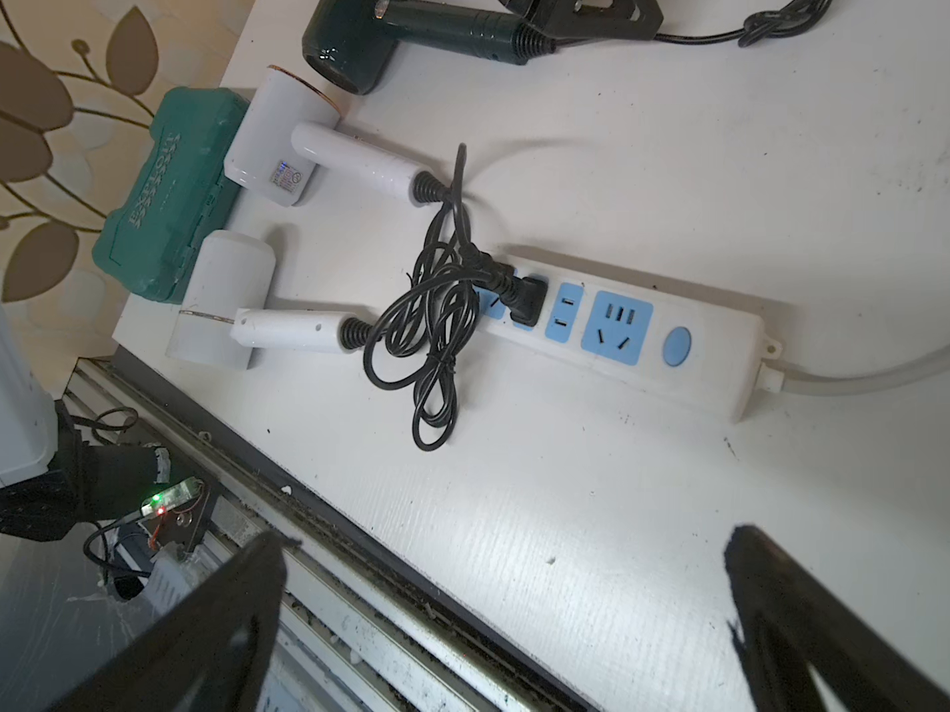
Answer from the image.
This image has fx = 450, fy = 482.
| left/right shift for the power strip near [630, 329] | Right by 7.1 centimetres. |
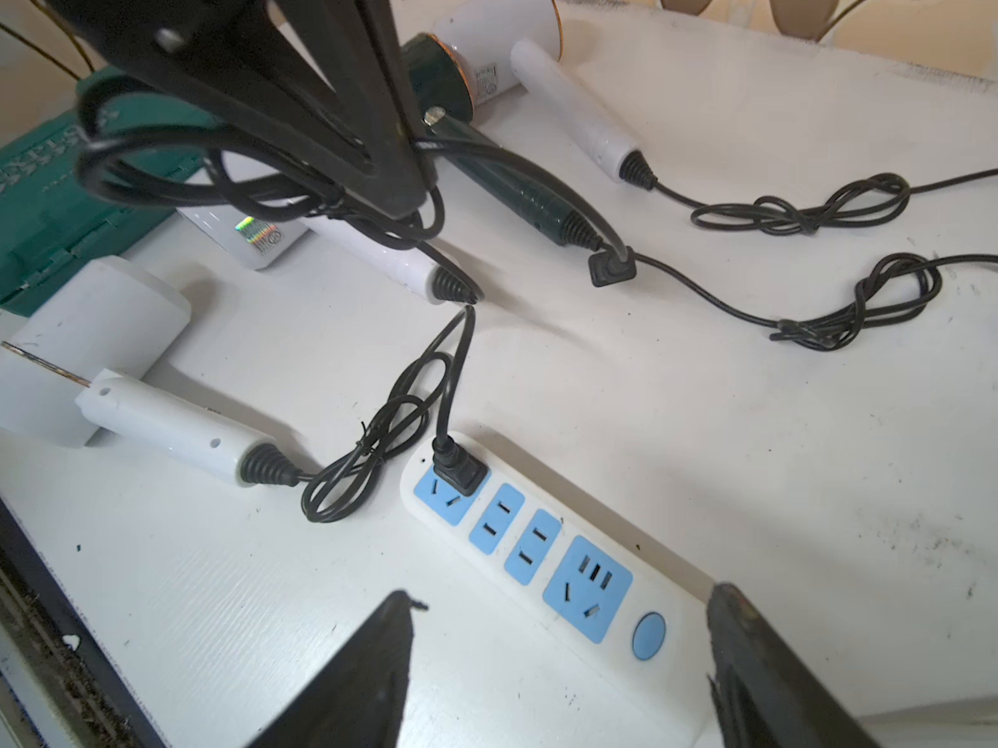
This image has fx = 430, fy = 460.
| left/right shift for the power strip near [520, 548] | Left by 1.6 centimetres. |
